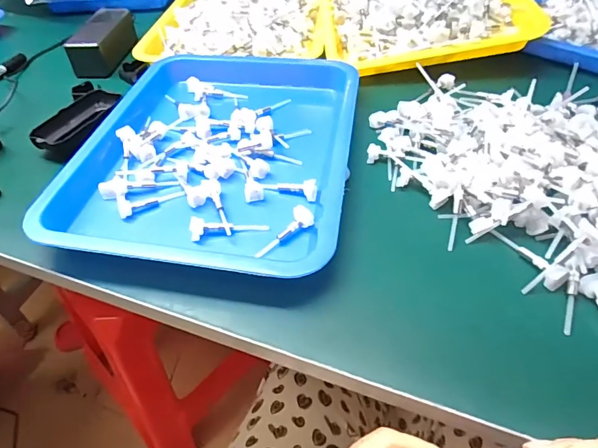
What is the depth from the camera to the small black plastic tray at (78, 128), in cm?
50.7
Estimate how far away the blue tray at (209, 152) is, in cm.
45.0
